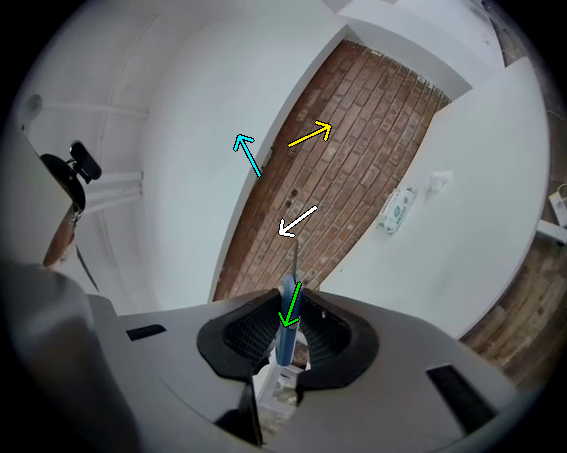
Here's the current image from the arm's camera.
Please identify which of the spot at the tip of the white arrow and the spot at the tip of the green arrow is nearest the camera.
spot at the tip of the green arrow
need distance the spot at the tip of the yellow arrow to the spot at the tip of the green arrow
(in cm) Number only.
78.0
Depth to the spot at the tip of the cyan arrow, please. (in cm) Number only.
57.3
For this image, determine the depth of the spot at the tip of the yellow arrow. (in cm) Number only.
56.7
